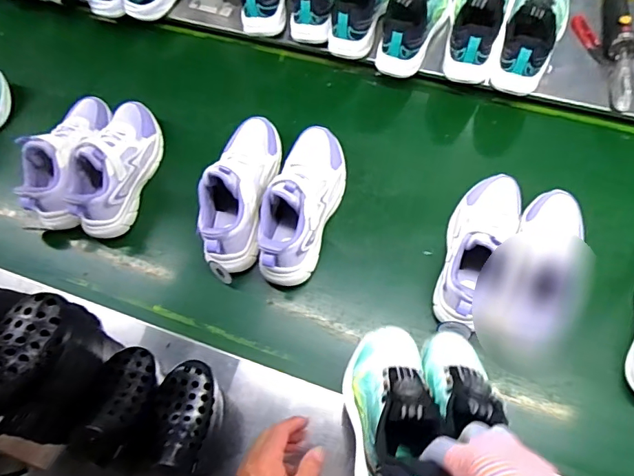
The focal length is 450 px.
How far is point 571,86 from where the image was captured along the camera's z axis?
2.617ft

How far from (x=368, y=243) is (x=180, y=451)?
409 mm

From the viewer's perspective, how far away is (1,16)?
99.0 centimetres

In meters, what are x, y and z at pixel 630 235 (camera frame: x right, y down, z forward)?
(0.480, -0.001, 0.693)

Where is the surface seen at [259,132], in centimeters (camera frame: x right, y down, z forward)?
(-9.6, -17.3, 77.3)

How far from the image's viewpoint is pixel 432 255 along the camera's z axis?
71.4 cm

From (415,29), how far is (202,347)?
600 mm

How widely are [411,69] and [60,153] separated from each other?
59.4 cm

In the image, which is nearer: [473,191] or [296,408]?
[296,408]

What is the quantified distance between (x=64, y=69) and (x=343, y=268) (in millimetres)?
734

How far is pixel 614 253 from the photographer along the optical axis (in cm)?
68.3

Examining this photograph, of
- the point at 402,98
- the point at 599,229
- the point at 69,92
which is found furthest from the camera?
the point at 69,92

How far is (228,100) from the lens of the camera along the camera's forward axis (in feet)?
3.45

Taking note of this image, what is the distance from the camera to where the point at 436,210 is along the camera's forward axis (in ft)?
2.47

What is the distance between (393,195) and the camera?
0.77 m

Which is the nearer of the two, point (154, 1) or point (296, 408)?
point (296, 408)

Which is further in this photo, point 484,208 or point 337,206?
point 337,206

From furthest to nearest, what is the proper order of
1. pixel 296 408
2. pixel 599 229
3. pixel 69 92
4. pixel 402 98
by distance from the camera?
pixel 69 92 > pixel 402 98 > pixel 599 229 > pixel 296 408

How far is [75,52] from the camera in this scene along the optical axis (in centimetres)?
99.0

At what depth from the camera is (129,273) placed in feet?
2.45

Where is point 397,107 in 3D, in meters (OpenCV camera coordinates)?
(0.146, -0.231, 0.836)

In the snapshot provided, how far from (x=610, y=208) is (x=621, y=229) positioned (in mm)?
39

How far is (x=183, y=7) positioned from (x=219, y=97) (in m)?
0.20
